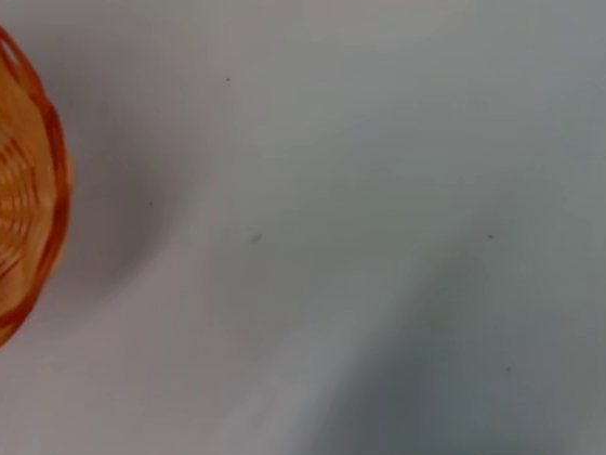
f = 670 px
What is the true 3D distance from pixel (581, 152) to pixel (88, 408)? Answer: Around 24.5 cm.
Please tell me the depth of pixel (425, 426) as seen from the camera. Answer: Around 28.3 cm.
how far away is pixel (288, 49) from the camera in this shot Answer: Approximately 32.5 cm.
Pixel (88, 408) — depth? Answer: Estimated at 29.3 cm.
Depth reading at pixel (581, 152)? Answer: The camera is 30.5 cm from pixel (581, 152).
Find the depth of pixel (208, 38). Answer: It's 33.0 cm away.
